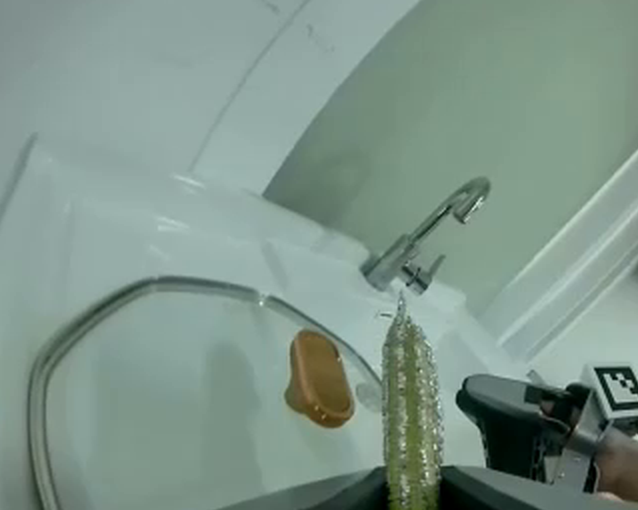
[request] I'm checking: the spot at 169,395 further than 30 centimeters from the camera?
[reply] No.
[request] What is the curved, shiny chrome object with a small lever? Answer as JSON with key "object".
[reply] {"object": "faucet"}
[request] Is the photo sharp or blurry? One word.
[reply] Blurry
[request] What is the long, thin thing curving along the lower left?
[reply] It is a flexible grey hose or tube.
